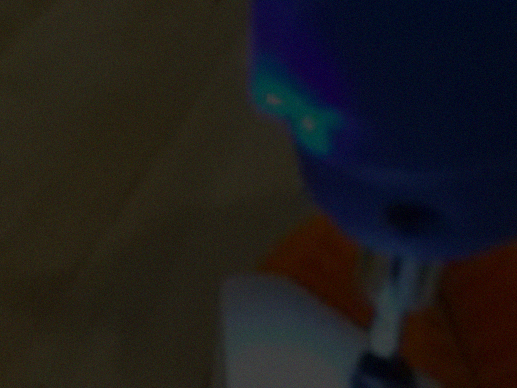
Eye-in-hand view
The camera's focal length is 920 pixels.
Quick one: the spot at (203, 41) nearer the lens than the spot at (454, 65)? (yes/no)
no

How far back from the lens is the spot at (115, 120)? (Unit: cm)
52.7 cm

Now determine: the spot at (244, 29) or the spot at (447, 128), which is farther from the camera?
the spot at (244, 29)

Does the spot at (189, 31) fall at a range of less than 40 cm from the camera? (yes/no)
no

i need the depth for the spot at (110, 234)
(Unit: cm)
44.4 cm

